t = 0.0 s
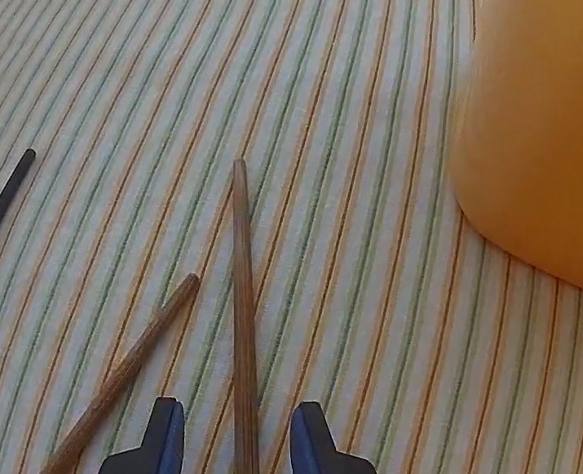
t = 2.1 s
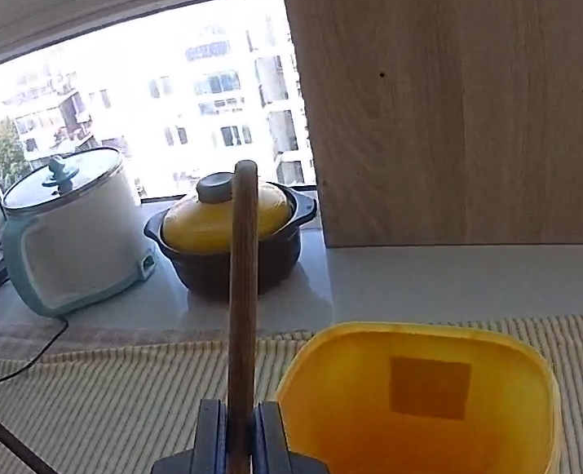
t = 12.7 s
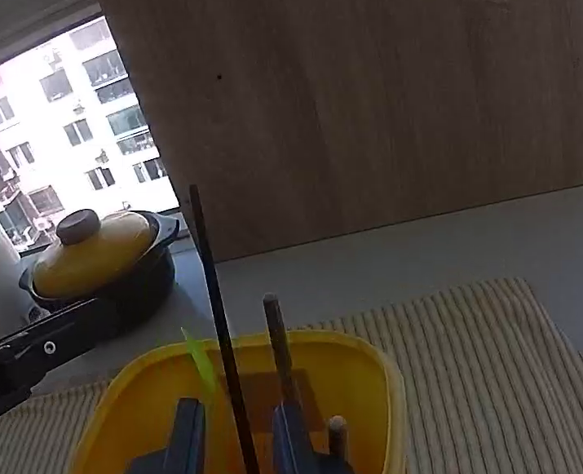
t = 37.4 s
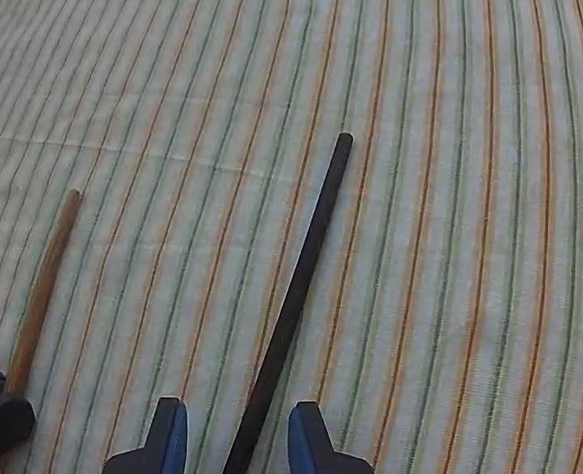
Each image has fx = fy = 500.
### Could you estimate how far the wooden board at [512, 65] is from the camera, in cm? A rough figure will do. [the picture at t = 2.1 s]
about 47 cm

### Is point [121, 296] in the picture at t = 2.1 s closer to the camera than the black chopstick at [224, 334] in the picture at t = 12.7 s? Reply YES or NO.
NO

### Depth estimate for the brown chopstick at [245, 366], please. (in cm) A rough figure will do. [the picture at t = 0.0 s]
about 14 cm

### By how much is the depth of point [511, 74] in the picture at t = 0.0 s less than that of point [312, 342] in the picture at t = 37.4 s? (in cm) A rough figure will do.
3 cm

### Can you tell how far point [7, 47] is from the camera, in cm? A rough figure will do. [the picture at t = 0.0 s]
about 20 cm

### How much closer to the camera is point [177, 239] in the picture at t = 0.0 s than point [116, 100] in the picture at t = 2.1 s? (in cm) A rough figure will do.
53 cm

